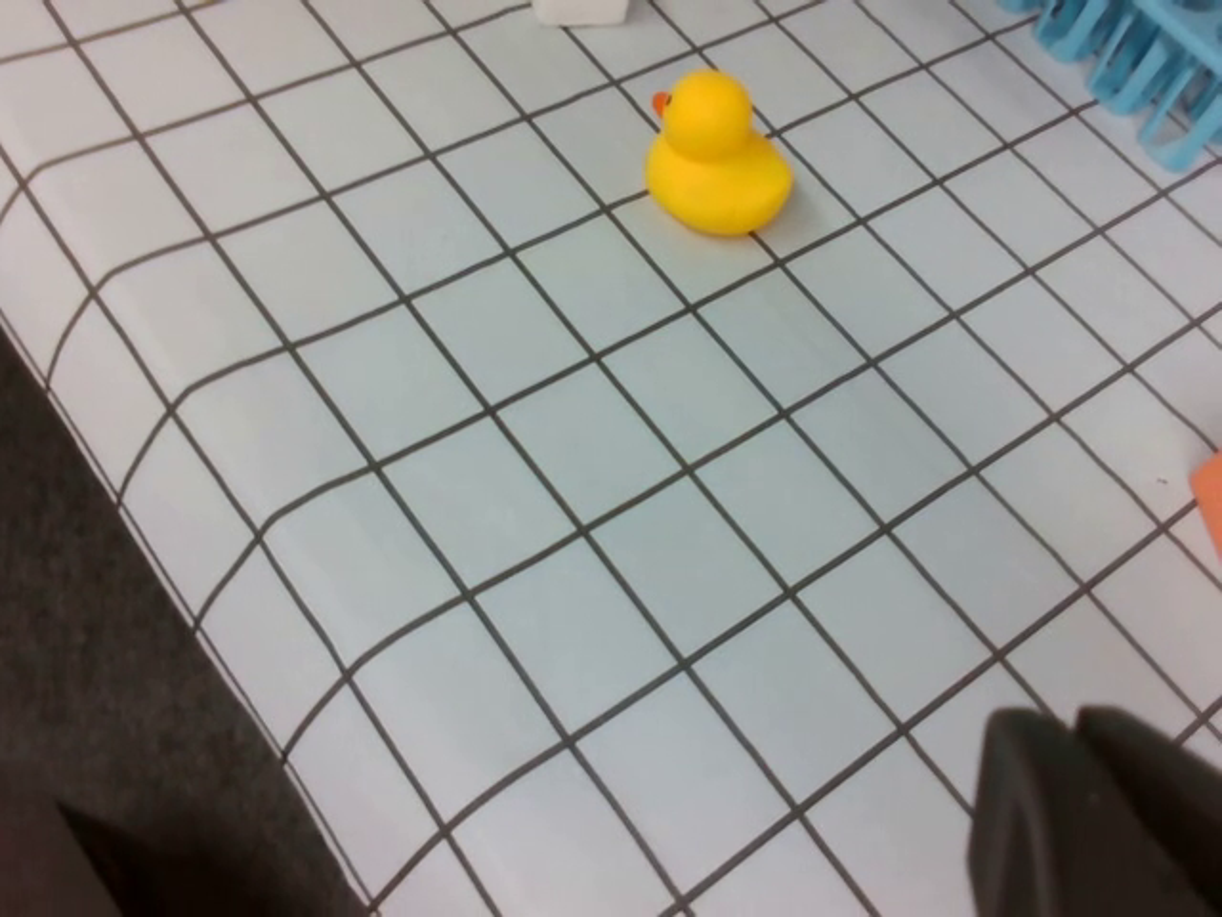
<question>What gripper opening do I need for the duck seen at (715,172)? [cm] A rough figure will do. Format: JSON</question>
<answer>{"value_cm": 4}</answer>
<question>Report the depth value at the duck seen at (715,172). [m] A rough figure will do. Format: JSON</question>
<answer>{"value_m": 0.38}</answer>
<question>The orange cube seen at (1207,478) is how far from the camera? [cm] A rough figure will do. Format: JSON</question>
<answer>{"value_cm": 37}</answer>
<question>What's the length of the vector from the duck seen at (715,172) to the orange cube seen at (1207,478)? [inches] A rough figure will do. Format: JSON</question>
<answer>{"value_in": 7}</answer>
